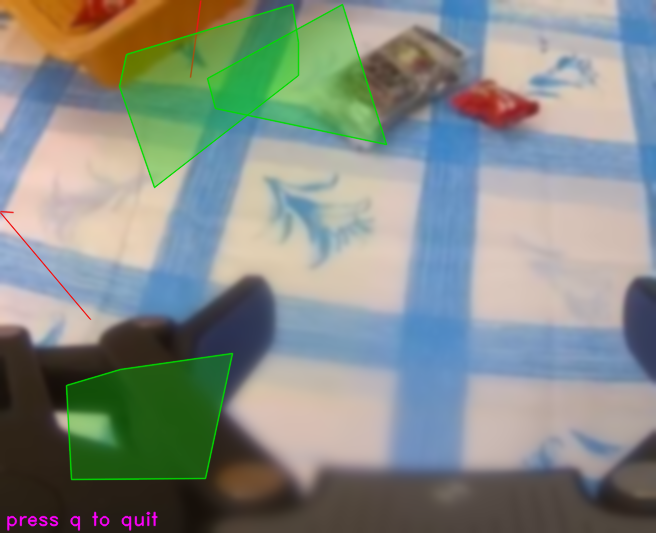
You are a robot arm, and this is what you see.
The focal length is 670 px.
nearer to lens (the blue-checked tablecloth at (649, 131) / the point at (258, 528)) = The point at (258, 528)
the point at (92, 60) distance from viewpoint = 33.0 cm
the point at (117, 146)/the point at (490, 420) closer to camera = The point at (490, 420)
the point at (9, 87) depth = 36.7 cm
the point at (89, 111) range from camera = 35.7 cm
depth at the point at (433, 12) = 39.2 cm
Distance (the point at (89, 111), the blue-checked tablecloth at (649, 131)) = 31.6 cm
